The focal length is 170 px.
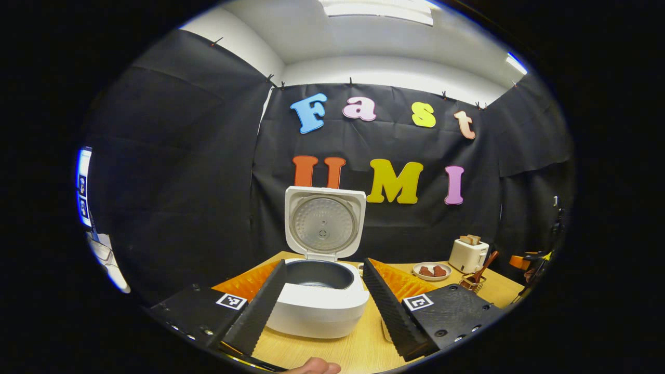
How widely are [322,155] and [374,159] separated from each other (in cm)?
29.9

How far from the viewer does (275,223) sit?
0.932 meters

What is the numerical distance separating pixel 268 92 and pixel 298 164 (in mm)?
676

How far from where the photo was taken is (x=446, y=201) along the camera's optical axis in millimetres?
832

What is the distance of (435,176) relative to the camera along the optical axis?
0.861 meters

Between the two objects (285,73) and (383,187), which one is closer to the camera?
(383,187)

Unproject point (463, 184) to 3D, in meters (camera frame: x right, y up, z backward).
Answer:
(0.831, 0.027, -0.809)

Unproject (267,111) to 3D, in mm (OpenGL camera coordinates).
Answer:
(-447, 607, -987)

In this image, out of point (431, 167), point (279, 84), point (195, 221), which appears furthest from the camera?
point (279, 84)

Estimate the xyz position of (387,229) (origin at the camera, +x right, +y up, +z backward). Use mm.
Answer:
(319, -265, -882)

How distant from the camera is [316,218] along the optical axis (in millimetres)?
486

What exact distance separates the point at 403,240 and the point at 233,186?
3.397 feet

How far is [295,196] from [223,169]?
547 mm

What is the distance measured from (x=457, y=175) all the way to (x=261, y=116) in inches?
52.92

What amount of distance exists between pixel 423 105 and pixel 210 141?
1316 mm

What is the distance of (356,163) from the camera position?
3.005ft

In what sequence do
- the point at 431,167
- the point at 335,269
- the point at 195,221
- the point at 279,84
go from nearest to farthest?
1. the point at 335,269
2. the point at 195,221
3. the point at 431,167
4. the point at 279,84

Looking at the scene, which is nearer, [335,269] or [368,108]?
[335,269]

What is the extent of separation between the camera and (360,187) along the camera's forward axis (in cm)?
90.8

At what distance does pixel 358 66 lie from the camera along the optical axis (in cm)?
123.8

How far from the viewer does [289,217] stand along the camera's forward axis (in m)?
0.490

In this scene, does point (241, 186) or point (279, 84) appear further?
point (279, 84)

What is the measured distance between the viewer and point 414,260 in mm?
843
